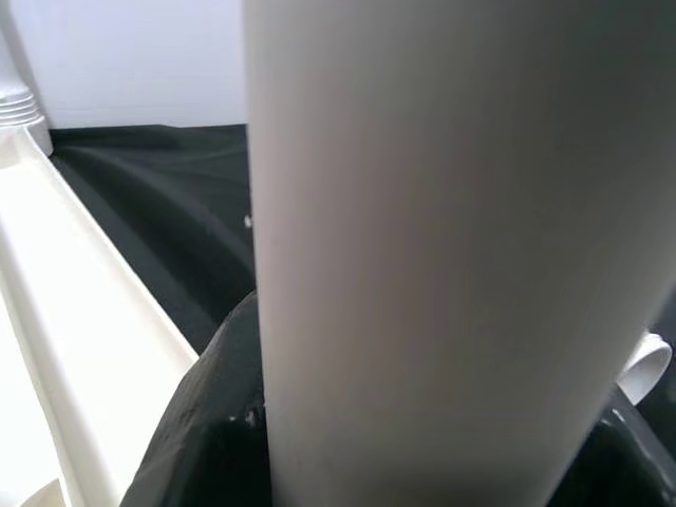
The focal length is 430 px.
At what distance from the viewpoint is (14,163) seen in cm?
38.4

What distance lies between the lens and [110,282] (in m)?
0.266

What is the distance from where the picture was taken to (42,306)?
24.8cm

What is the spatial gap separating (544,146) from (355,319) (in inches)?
1.10

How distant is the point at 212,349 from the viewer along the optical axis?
6.6 centimetres

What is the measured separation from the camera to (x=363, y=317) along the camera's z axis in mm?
51

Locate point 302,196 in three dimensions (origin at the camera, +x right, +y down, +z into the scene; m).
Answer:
(-0.004, -0.005, 0.049)

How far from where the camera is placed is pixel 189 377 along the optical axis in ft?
0.212

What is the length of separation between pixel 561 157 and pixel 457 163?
1.0 centimetres

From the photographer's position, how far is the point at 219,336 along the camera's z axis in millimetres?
69

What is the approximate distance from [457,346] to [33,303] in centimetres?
27.9

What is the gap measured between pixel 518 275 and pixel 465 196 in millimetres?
11

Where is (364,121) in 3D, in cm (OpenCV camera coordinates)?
(0.2, -1.2, 4.3)

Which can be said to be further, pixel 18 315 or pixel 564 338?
pixel 18 315

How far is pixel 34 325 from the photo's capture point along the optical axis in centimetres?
23.7

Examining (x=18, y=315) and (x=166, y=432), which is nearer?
(x=166, y=432)

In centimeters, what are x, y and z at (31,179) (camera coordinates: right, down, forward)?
(-26.7, -5.6, 36.4)

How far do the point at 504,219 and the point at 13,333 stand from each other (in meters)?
0.271

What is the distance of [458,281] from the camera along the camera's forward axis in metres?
0.048

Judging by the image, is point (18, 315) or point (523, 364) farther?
point (18, 315)
